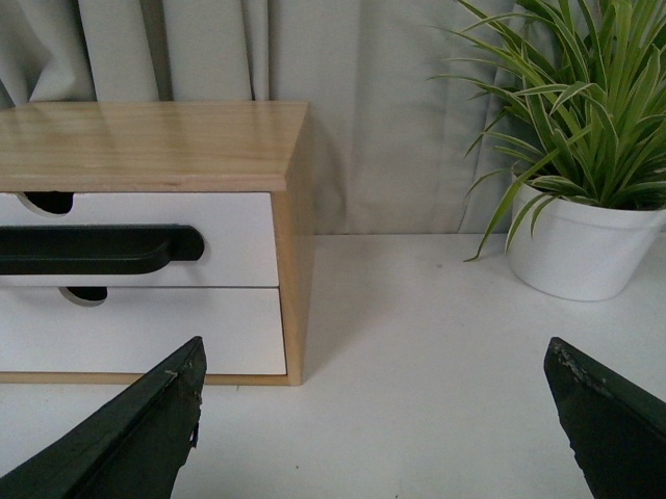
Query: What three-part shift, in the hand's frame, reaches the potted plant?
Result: About 0.192 m right, 0.016 m up and 0.270 m forward.
